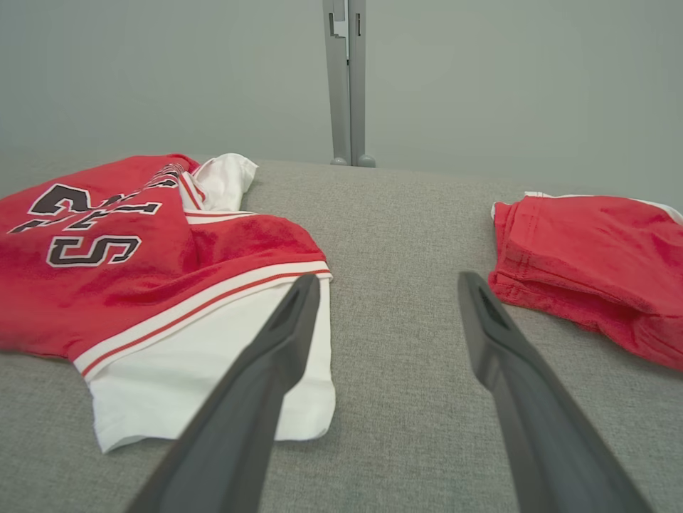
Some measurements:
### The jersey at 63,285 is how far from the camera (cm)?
24.9 centimetres

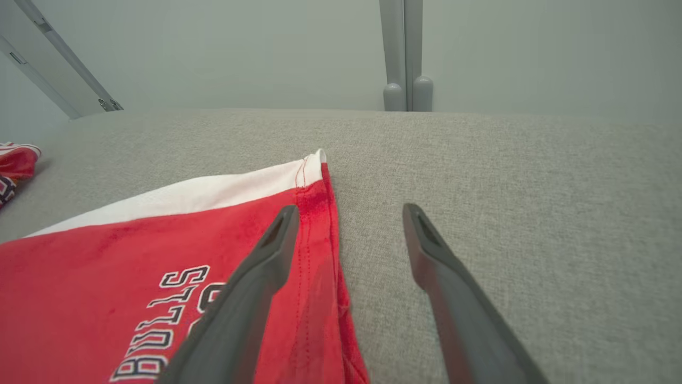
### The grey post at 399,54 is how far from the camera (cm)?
47.9 centimetres

